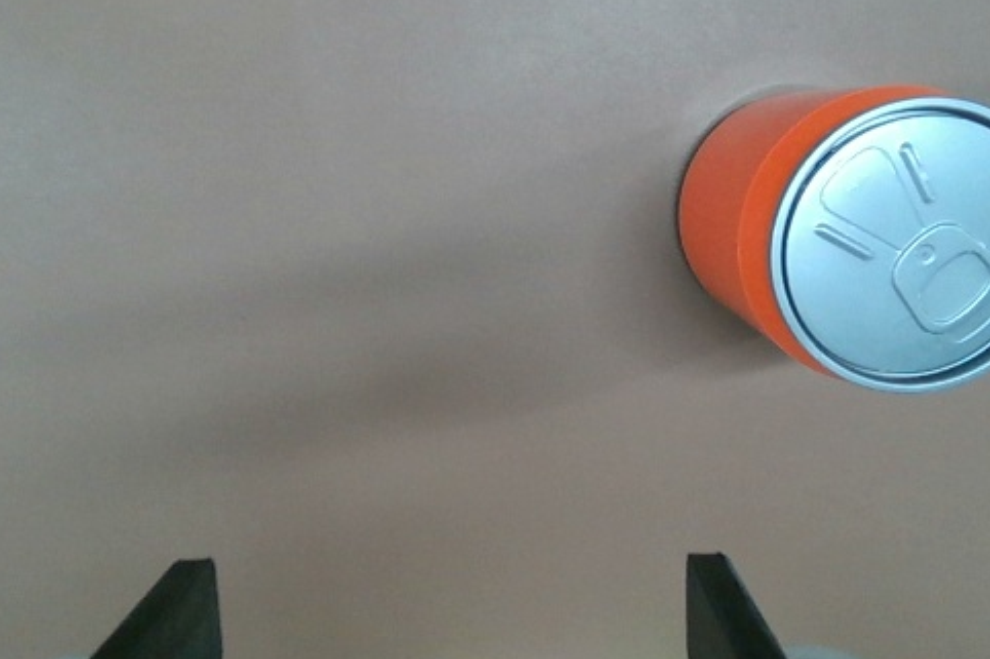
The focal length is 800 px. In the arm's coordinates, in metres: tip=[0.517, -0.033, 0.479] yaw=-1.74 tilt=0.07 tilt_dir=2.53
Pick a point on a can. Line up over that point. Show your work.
Can: at (882, 228)
Spot straight below the gripper: (505, 242)
Gap right in the picture: about 0.211 m
Gap up in the picture: about 0.033 m
Picture right, in the arm's axes = (cos(yaw), sin(yaw)) = (cos(-1.74), sin(-1.74)) = (-0.168, -0.986)
Picture up, in the arm's axes = (-sin(yaw), cos(yaw)) = (0.986, -0.168)
Move = gap right * picture right + gap up * picture up = 0.211 * (-0.168, -0.986) + 0.033 * (0.986, -0.168) = (-0.003, -0.214) m
New position = tip + move = (0.517, -0.033) + (-0.003, -0.214) = (0.514, -0.247) m
Distance to move = sqrt((-0.003)^2 + (-0.214)^2) = 0.214 m
Lined up before the move (within 0.02 m)? 0.214 >= 0.02, so no
